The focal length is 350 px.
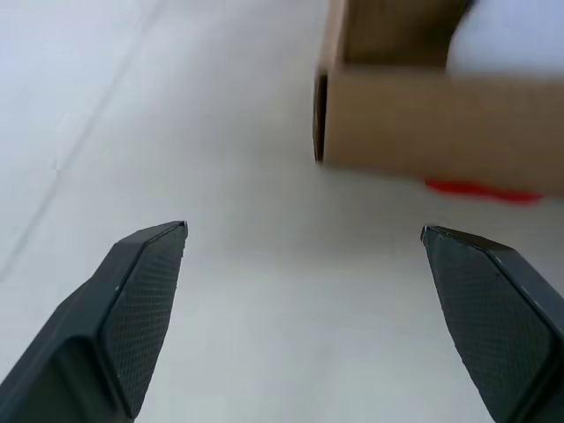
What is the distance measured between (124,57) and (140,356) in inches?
8.75

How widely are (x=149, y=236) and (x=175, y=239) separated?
0.012 m

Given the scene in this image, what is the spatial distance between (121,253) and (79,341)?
0.064ft

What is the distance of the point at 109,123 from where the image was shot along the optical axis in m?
0.211

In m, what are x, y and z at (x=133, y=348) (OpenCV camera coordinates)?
(-0.028, 0.026, 0.065)

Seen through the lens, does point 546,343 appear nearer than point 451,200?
Yes

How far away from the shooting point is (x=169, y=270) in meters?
0.087

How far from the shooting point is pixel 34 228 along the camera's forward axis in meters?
0.193

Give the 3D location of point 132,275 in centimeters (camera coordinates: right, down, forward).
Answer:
(-2.8, 1.2, 6.5)

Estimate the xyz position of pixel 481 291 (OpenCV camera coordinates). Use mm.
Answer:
(42, 17, 72)

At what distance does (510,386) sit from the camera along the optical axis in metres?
0.064

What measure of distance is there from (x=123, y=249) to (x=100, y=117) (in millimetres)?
176

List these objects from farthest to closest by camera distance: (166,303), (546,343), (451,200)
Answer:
(451,200), (166,303), (546,343)

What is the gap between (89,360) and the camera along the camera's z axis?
57 mm

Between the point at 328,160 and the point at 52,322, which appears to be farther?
the point at 328,160

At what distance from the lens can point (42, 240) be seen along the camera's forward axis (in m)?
0.189

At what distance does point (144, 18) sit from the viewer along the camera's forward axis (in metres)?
0.241

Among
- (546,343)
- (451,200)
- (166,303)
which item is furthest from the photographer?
(451,200)

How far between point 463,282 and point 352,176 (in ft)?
0.308

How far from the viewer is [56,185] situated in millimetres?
201

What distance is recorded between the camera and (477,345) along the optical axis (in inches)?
2.90

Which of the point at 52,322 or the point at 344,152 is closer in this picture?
the point at 52,322

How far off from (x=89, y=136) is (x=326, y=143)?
0.147 metres
